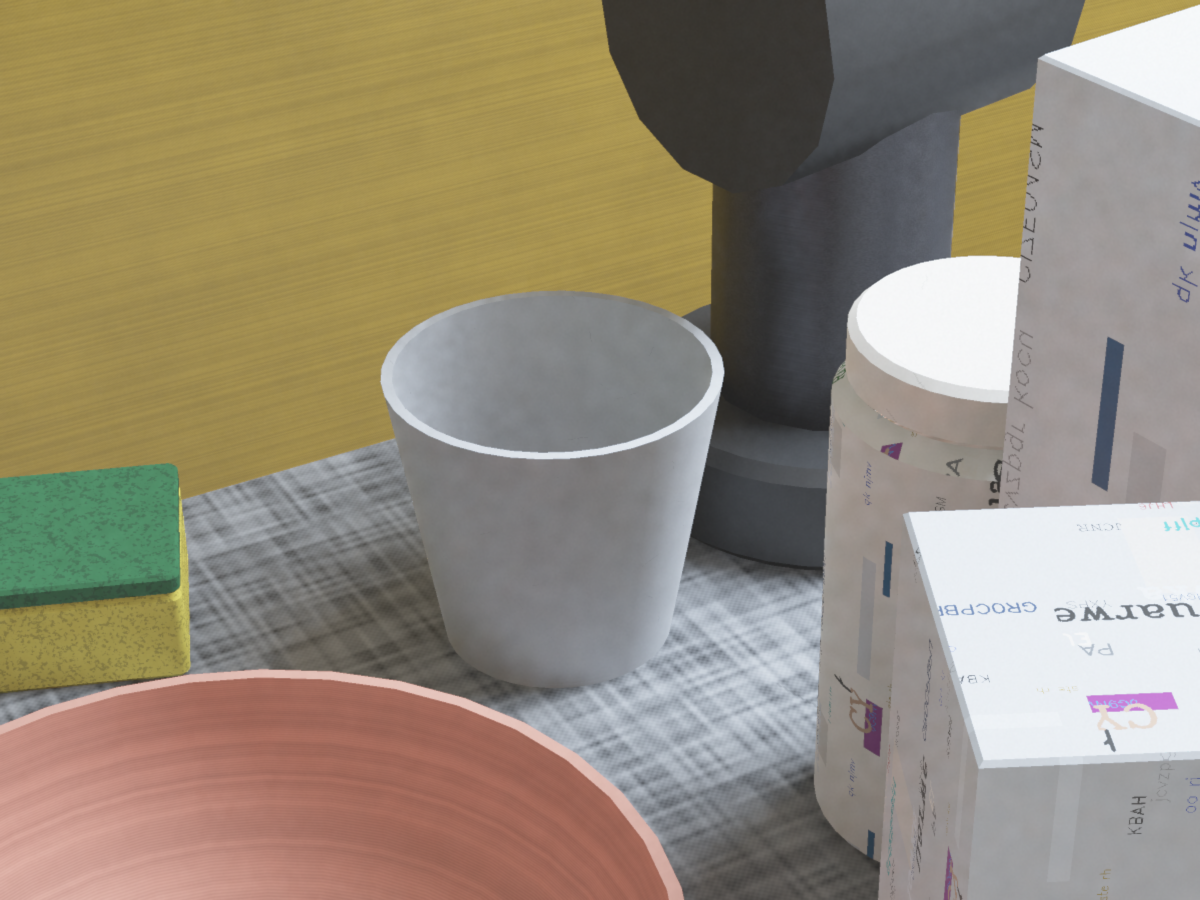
Let me know the depth of the cup. Tell me briefly.
It's 24.6 in away.
Test: the cup width greater than 5 in? (Y/N)
N.
